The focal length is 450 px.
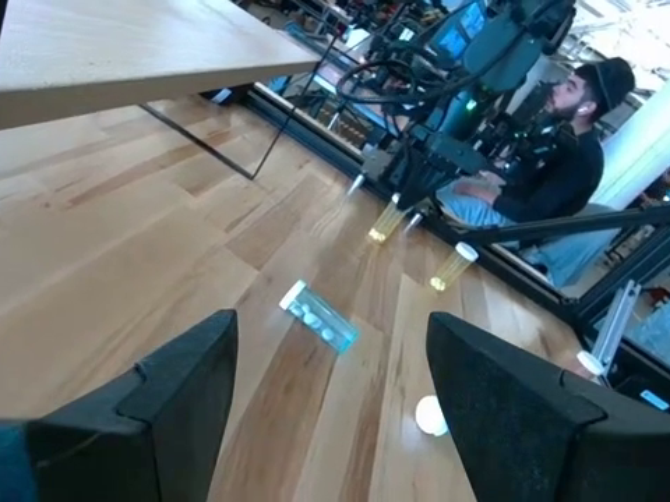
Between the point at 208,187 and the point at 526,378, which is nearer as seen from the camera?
the point at 526,378

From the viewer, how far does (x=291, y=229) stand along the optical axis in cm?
47.3

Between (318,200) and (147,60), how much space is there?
0.40 metres

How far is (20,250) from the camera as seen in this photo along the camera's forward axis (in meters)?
0.26

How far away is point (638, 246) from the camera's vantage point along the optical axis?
698 millimetres

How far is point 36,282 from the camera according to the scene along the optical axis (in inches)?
9.67

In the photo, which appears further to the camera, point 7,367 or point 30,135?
point 30,135

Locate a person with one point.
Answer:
(549,140)

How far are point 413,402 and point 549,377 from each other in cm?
30.6

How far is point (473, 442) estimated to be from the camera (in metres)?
0.09

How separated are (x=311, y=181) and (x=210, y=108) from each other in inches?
6.98

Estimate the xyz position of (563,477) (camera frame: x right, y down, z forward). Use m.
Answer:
(0.031, 0.031, 0.064)

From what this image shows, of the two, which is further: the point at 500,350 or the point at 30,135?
the point at 30,135

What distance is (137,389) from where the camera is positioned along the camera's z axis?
64 millimetres

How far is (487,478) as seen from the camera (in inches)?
3.25

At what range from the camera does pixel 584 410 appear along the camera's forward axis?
64 millimetres

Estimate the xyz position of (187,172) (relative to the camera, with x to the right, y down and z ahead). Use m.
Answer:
(-0.148, -0.079, 0.444)

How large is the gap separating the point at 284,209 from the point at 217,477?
1.043 feet
